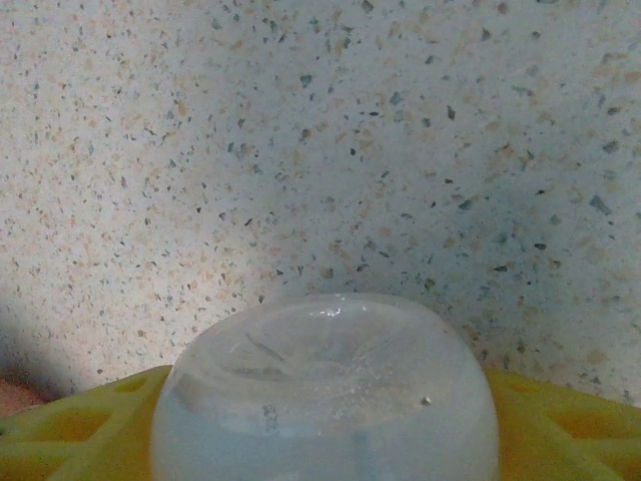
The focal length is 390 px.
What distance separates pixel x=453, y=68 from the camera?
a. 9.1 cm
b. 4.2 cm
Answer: a
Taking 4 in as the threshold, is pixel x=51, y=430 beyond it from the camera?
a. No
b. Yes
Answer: a
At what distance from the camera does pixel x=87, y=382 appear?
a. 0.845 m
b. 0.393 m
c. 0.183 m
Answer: c
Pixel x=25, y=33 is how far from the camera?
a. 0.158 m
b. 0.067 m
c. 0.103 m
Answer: a
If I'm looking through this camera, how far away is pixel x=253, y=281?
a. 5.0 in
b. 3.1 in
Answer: a
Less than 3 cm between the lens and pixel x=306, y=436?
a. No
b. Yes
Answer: a
